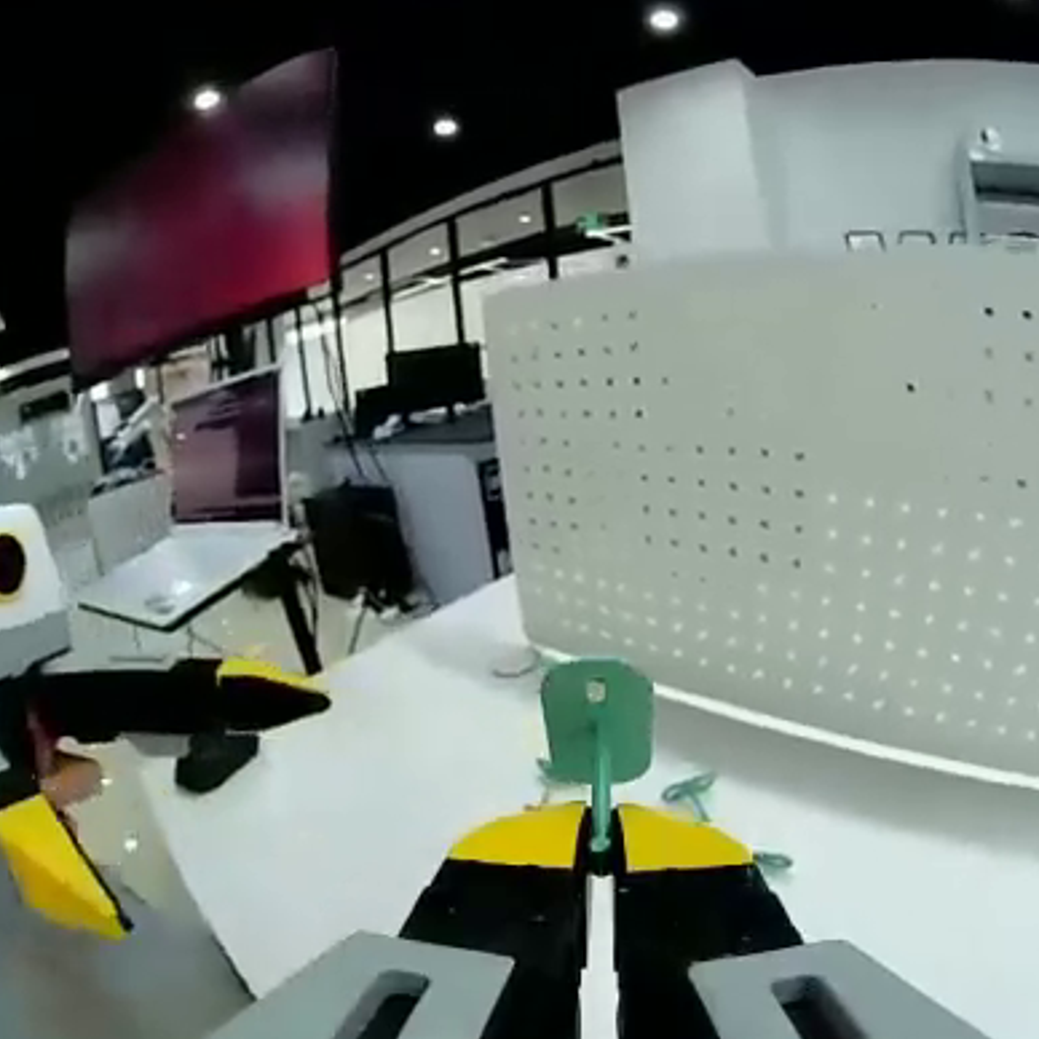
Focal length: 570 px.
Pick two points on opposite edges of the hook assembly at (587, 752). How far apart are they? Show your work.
Physical span ≈ 2.5 cm
Endpoints: (550, 752), (652, 752)
Span in pixels = 652 − 550 = 102 px
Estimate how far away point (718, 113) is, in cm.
211.5
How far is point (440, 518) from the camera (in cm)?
243.6
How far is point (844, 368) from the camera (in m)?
0.328
